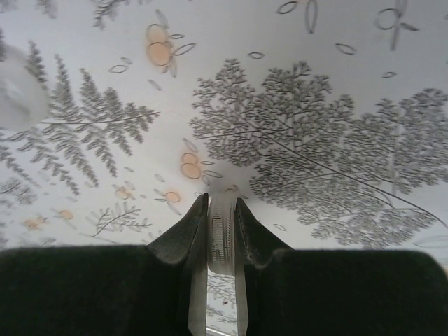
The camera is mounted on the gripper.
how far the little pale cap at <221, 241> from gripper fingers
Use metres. Approximately 0.025 m.
